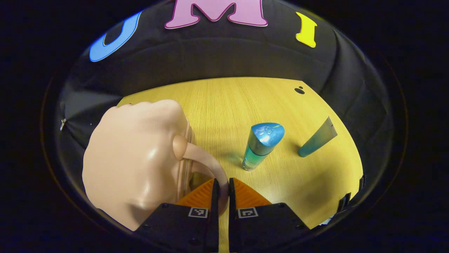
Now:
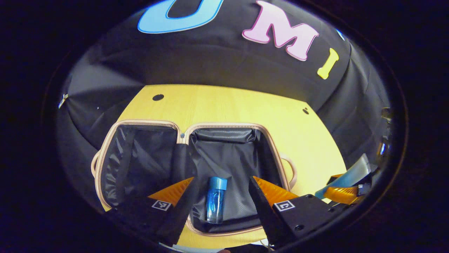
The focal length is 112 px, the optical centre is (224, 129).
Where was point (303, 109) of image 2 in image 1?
[297, 88]
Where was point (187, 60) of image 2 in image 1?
[138, 68]
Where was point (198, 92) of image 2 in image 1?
[159, 94]
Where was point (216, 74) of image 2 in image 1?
[169, 71]
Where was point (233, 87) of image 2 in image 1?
[194, 80]
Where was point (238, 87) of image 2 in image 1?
[199, 78]
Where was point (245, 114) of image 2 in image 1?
[198, 107]
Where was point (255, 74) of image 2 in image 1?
[210, 58]
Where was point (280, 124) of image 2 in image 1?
[248, 112]
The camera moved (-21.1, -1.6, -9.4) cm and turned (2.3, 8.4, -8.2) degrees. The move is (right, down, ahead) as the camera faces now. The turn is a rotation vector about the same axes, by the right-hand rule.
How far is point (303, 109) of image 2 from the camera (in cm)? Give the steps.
In image 1: (297, 88)
Lens distortion: too large to triangulate
Estimated depth ≈ 60.3 cm
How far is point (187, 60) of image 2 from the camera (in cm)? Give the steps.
In image 1: (138, 68)
Lens distortion: too large to triangulate
Estimated depth ≈ 35.4 cm
